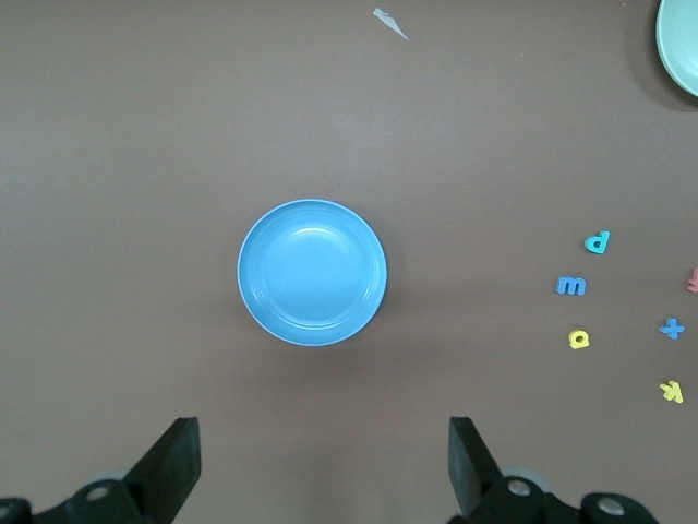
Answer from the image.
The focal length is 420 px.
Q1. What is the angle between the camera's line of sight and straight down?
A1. 8°.

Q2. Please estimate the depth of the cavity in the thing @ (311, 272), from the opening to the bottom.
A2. 19 mm.

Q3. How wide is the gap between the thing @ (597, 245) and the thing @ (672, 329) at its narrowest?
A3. 140 mm.

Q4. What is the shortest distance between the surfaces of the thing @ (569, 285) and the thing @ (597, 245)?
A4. 38 mm.

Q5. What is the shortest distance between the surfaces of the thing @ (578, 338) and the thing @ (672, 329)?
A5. 98 mm.

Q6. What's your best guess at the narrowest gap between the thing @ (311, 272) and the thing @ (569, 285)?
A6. 237 mm.

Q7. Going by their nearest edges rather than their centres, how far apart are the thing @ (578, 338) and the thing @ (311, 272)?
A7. 271 mm.

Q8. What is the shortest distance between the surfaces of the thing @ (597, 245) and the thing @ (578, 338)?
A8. 109 mm.

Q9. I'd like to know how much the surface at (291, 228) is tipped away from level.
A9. 10°.

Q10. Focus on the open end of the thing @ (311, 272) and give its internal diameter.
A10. 185 mm.

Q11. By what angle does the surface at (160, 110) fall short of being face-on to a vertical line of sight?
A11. 0°.

